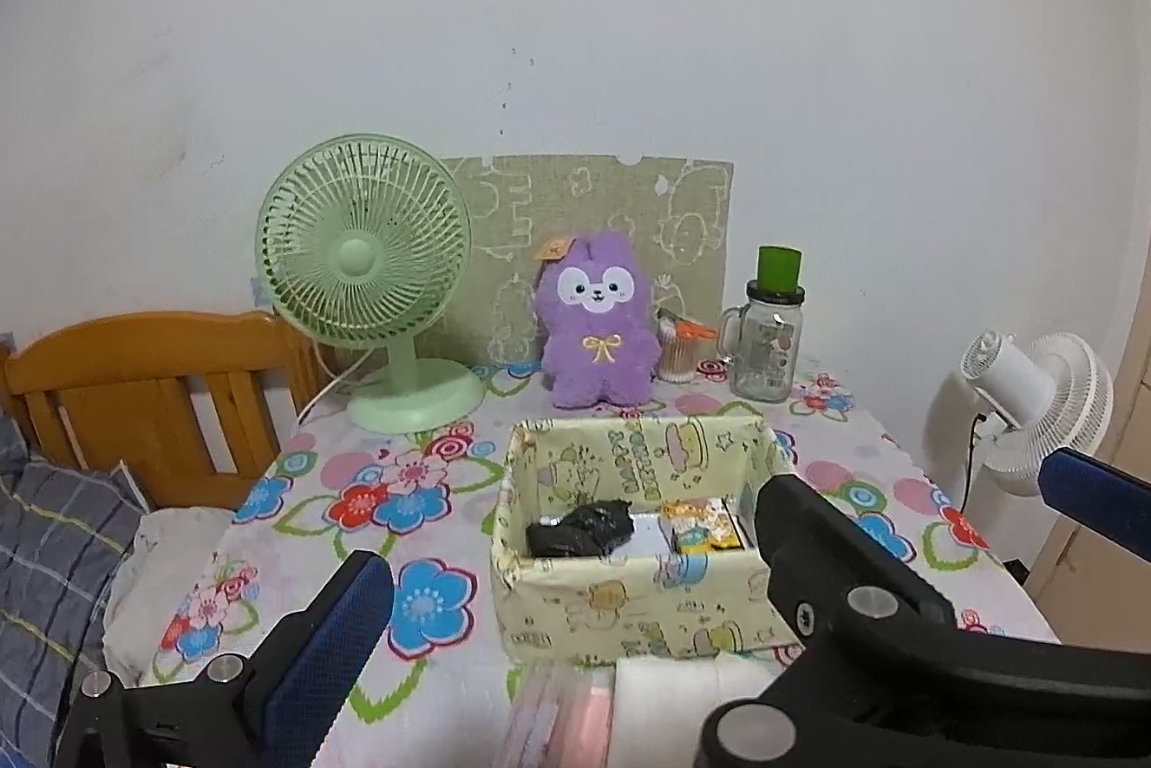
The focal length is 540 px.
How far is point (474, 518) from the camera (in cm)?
44.5
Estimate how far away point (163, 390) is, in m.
0.65
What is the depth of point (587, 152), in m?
0.62
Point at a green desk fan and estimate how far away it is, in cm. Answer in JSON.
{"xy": [362, 241], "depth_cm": 42.1}
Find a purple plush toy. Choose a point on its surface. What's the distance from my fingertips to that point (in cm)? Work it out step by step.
Where the fingertips would meet: pixel (609, 542), depth ≈ 13.1 cm
Purple plush toy: pixel (603, 351), depth ≈ 60.2 cm
Ahead = object depth − fingertip depth = 60.2 − 13.1 = 47.1 cm
Right of the fingertips ≈ -0.8 cm
Down from the fingertips ≈ -9.3 cm
Straight-line distance = √(ahead² + right² + down²) = √(47.1² + (-0.8)² + (-9.3)²) = 48.0 cm
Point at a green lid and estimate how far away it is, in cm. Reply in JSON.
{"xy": [776, 272], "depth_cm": 58.3}
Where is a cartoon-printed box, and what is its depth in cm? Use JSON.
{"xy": [680, 606], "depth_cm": 28.4}
